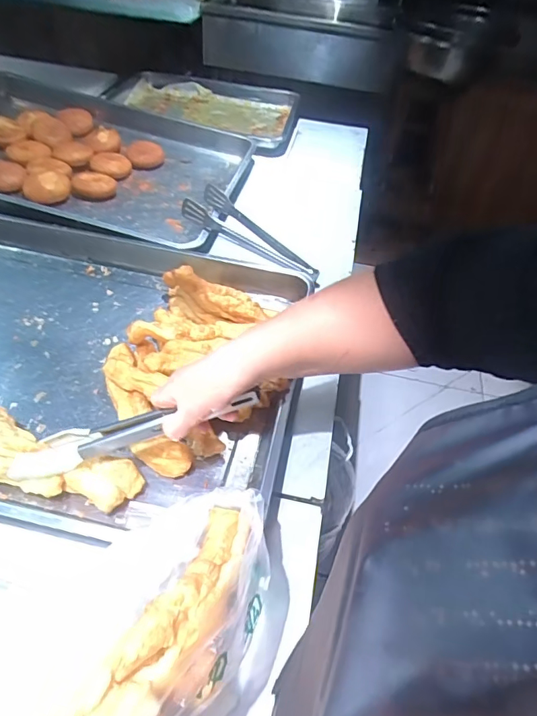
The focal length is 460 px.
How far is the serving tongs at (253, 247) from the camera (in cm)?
88.8
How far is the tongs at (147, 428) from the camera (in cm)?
52.1
